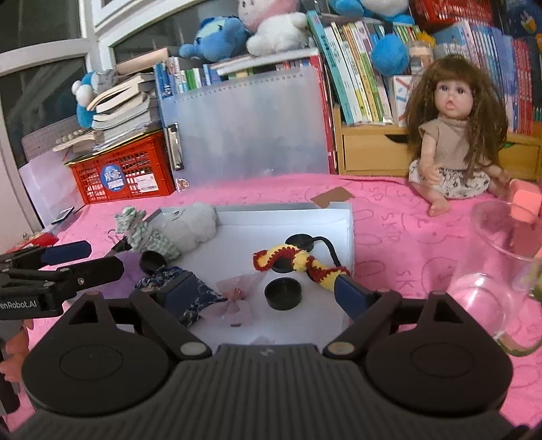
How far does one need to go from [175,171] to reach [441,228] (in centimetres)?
49.0

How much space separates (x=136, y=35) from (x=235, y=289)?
2.975 ft

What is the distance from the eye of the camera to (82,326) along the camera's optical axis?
5.5 centimetres

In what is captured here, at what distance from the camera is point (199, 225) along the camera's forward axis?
1.096 feet

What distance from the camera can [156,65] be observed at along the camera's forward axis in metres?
0.430

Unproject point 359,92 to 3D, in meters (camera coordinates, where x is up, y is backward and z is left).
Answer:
(0.249, -0.443, -0.186)

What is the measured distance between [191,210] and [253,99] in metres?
0.244

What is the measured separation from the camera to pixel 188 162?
49.9 centimetres

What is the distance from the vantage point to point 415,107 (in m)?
0.334

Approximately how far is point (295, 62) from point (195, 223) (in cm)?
33.8

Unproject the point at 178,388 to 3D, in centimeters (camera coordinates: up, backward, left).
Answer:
(-3.6, -4.1, 1.9)

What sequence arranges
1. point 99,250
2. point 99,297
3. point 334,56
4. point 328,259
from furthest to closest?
point 334,56, point 99,250, point 328,259, point 99,297

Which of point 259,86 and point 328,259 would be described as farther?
point 259,86

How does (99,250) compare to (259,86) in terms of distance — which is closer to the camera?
(99,250)

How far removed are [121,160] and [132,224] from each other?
35.8cm

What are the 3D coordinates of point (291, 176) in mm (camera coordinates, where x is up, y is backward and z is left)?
(73, -471, -44)

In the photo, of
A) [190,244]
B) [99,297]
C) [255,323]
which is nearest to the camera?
[99,297]

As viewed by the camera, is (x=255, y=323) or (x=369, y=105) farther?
(x=369, y=105)

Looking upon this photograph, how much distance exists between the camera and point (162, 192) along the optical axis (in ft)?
1.824

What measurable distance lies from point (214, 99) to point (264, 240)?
31.1 centimetres

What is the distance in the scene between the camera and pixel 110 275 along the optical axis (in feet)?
0.546

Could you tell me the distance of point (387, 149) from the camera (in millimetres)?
416

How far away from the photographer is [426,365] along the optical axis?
43 mm
